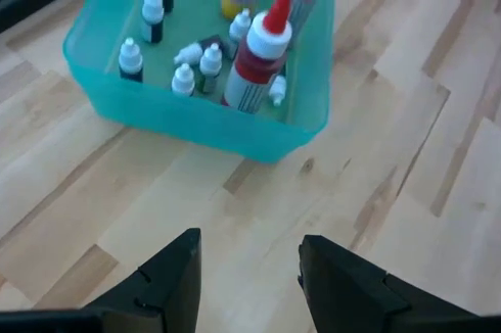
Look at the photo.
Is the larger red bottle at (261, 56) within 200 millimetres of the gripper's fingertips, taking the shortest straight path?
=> Yep
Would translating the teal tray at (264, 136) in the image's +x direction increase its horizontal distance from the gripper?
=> Yep
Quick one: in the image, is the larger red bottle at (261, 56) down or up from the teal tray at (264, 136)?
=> Up
